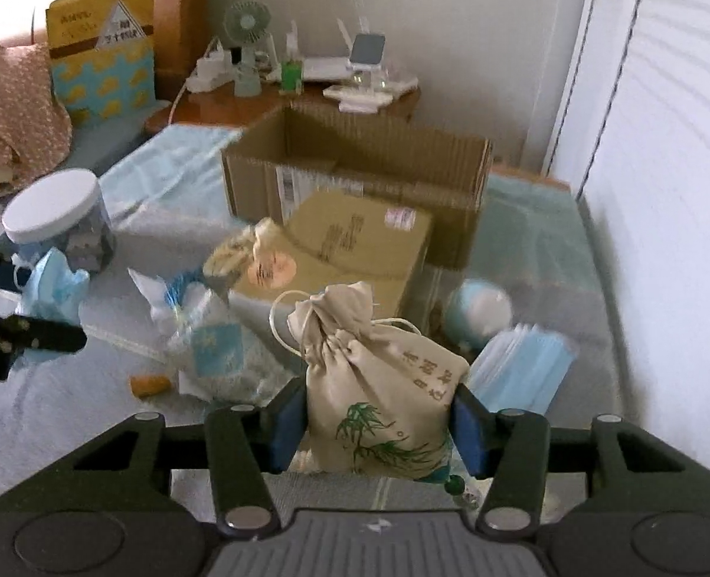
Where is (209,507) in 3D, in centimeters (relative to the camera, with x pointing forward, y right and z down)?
(20.8, -8.0, 11.7)

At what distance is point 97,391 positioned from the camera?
0.259 meters

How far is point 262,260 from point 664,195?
1.022 feet

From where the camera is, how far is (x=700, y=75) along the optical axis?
227mm

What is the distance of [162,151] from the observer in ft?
1.712

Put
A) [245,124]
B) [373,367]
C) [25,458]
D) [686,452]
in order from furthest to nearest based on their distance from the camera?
[245,124], [25,458], [686,452], [373,367]

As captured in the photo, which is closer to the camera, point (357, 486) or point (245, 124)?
point (357, 486)

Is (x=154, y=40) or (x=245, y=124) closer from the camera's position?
(x=245, y=124)

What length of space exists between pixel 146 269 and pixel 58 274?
0.115 m

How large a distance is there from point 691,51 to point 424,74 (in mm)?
788

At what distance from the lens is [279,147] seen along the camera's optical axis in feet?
1.526

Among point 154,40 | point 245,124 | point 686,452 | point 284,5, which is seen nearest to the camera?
point 686,452

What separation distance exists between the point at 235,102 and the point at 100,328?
0.655m

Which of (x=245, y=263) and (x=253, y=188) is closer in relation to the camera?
(x=245, y=263)

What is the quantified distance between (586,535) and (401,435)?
0.233ft

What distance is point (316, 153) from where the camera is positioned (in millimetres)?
475

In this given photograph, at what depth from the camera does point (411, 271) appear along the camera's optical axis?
272 millimetres

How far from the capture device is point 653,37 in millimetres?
315

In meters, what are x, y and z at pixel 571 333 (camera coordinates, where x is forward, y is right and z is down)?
(0.307, 0.164, 0.034)

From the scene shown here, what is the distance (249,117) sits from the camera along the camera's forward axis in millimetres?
758

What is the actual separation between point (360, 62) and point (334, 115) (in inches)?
15.90

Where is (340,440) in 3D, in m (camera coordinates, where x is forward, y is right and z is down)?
(0.119, -0.004, 0.042)

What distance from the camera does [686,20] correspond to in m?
0.240
